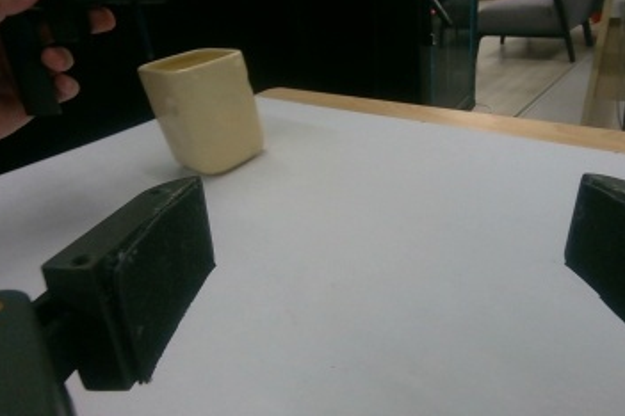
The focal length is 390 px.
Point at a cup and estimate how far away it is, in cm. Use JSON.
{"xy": [194, 82], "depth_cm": 35.2}
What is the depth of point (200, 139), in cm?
37.9
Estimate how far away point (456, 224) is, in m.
0.288
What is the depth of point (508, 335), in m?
0.202
